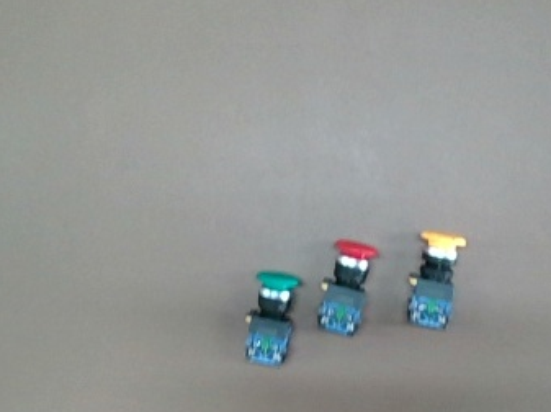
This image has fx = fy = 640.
Report the depth value at the spot at [190, 118]. Answer in centimetres.
Answer:
58.0
How far does the camera sit from the spot at [550, 125]? Answer in centimetres.
Answer:
53.6
Depth to the green button at [270, 319], please. Answer in centimetres.
Answer:
53.9
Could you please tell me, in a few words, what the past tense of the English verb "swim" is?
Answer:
It is "swam"
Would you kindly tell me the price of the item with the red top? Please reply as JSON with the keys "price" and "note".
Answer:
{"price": null, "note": "The price can't be told from the photo."}
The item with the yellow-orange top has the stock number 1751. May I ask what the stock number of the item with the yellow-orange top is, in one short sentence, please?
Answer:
Its stock number is 1751.
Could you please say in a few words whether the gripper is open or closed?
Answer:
Can't tell, gripper not visible
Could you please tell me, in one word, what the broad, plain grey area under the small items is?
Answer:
Surface
